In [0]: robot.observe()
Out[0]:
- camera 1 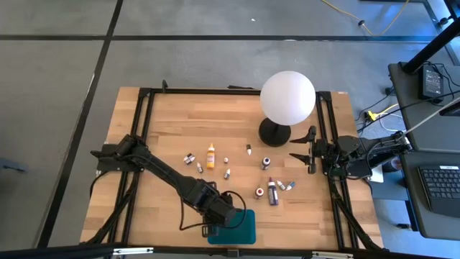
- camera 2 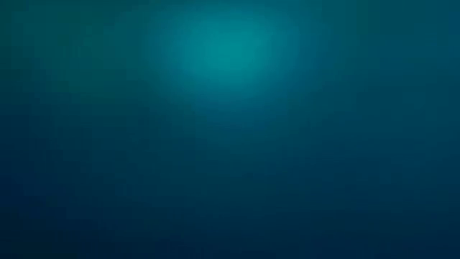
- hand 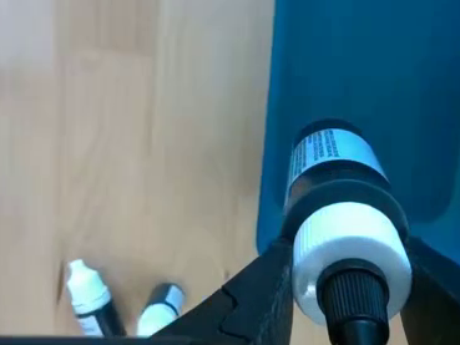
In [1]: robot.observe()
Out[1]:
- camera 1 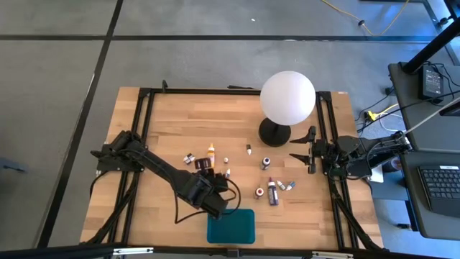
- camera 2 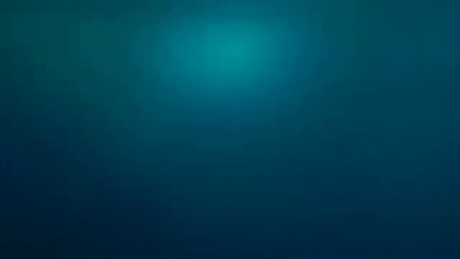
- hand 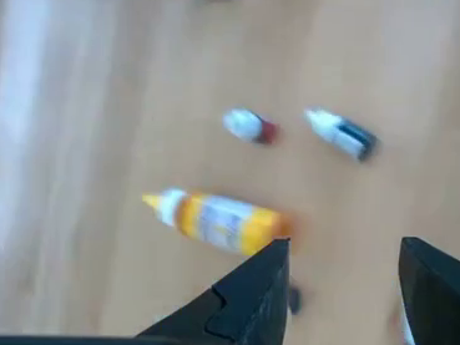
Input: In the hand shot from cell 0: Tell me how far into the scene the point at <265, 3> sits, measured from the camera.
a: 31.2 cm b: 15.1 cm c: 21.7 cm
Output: c: 21.7 cm
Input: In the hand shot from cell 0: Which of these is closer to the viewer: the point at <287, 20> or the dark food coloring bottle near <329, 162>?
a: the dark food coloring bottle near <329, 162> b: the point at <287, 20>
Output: a: the dark food coloring bottle near <329, 162>
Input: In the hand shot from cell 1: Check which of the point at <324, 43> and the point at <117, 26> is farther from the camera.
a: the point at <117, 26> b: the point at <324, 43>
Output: a: the point at <117, 26>
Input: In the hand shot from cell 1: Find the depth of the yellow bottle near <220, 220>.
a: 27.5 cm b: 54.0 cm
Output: a: 27.5 cm
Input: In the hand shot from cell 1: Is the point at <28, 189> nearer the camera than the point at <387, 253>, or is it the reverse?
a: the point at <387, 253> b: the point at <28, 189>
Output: a: the point at <387, 253>
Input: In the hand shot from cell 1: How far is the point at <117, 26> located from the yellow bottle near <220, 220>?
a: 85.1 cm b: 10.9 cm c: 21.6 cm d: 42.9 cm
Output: c: 21.6 cm
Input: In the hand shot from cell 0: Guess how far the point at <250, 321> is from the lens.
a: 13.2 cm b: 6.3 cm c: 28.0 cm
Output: b: 6.3 cm
